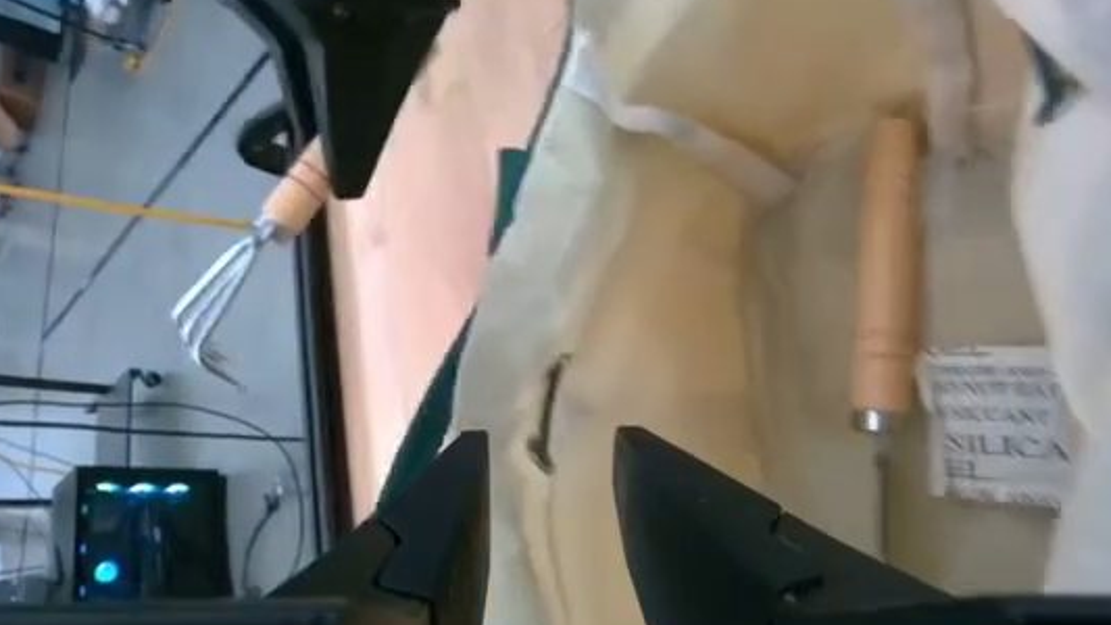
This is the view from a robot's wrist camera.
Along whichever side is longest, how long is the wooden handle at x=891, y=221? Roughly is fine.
Maybe 0.09 metres.
